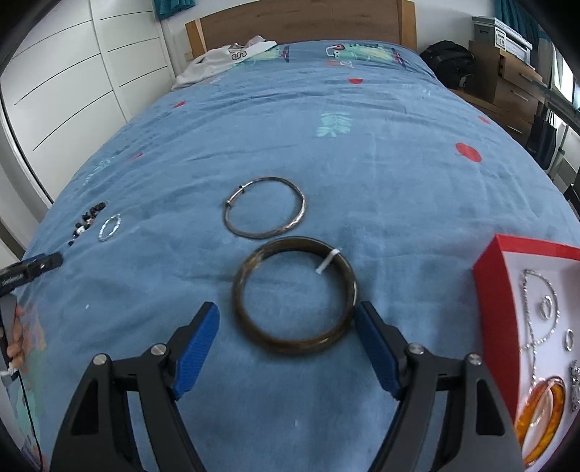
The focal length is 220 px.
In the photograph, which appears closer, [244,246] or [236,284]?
[236,284]

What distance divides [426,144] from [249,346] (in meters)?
0.295

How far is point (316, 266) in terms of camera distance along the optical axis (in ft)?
0.459

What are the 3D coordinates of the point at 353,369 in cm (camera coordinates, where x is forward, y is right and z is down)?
(9.6, 3.3, 6.3)

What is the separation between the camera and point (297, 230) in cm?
16.2

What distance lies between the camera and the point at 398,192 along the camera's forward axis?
0.174 metres

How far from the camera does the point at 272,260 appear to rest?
0.148 m

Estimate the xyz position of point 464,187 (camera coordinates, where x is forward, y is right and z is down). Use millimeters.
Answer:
(169, 183, -58)

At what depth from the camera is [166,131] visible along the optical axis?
1.196 feet

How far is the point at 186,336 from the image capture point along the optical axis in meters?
0.080

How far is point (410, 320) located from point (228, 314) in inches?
4.22

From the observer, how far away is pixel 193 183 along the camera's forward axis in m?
0.220

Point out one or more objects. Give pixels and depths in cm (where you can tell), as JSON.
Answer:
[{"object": "blue bedspread", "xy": [362, 163], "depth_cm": 20.5}, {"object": "dark bangle", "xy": [295, 296]}, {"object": "red box", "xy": [493, 275]}]

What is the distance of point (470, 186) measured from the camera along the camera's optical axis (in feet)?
0.558

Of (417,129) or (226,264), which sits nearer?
(226,264)

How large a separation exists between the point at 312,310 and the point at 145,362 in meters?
0.090

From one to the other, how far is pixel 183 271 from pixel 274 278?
7.1 centimetres

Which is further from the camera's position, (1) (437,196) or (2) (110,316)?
(1) (437,196)
